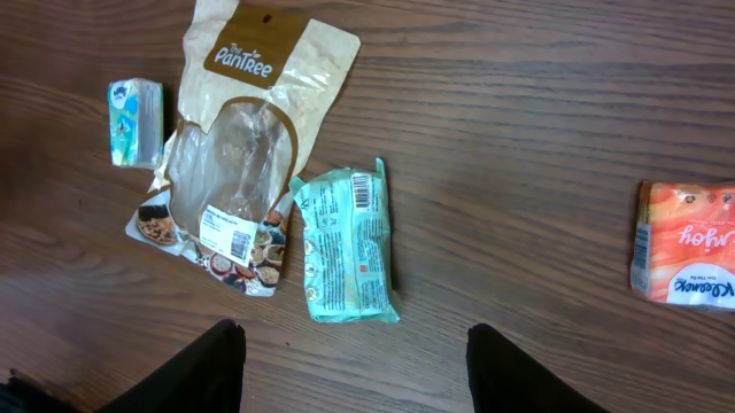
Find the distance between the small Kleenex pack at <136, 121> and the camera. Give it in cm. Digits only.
31.0
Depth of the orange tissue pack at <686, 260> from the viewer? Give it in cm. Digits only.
22.1
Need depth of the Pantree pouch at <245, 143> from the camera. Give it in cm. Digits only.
29.1
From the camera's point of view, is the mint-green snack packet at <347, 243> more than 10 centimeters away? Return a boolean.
True
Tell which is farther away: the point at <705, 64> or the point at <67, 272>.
point at <67, 272>
